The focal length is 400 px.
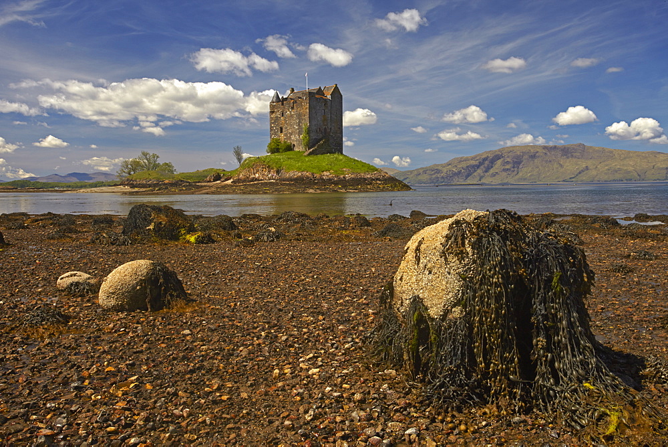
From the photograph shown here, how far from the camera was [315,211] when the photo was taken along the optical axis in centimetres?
3331

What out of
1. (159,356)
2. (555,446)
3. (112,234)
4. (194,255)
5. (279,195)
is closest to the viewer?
(555,446)

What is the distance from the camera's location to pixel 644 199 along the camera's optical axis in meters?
51.8

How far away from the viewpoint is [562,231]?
4.80 metres

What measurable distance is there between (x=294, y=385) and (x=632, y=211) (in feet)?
130

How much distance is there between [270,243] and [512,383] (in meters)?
12.6

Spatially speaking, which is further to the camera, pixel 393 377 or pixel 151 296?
pixel 151 296

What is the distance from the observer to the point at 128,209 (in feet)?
134

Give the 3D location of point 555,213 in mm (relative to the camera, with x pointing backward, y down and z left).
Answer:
(-32719, -787, -17987)

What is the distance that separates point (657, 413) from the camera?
3746mm

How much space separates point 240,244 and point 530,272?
12756mm

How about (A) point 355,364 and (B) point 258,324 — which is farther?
(B) point 258,324

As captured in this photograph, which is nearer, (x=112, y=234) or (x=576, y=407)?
(x=576, y=407)

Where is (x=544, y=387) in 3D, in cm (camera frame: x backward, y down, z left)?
(-408, 166, -213)

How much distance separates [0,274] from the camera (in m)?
10.1

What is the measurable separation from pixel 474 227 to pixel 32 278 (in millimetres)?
10413

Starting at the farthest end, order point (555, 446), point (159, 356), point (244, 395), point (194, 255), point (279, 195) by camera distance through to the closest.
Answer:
1. point (279, 195)
2. point (194, 255)
3. point (159, 356)
4. point (244, 395)
5. point (555, 446)

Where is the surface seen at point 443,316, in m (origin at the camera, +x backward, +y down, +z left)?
(-4.43, 1.02, -1.21)

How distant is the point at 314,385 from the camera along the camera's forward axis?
15.7ft

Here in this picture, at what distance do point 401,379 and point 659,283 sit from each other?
803 centimetres

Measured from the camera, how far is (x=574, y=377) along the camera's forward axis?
404 cm

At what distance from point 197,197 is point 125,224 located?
48.5 metres

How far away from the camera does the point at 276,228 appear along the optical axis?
21.5 m
